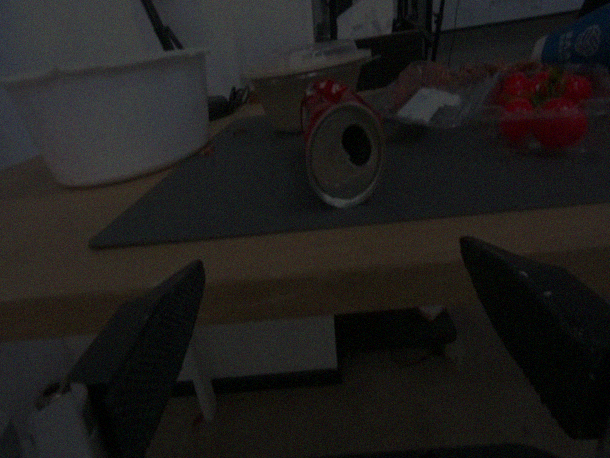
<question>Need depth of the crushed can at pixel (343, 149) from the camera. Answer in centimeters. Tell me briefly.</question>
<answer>Roughly 20.5 cm.</answer>
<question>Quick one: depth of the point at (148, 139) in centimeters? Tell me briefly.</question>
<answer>Looks like 33.7 cm.</answer>
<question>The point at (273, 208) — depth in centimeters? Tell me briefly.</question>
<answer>23.3 cm.</answer>
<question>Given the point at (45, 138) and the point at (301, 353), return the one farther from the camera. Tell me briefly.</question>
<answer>The point at (301, 353), I'd say.</answer>
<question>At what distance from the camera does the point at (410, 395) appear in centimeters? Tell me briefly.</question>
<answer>100.7 cm or so.</answer>
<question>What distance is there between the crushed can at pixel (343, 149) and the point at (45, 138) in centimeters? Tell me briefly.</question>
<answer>Looks like 32.1 cm.</answer>
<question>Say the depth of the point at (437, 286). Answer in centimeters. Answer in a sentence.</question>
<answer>The camera is 16.2 cm from the point at (437, 286).</answer>
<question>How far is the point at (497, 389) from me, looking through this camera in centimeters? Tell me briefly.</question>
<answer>Close to 98.4 cm.</answer>
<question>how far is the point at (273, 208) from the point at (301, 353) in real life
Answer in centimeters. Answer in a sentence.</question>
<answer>It comes to 89.2 cm.</answer>
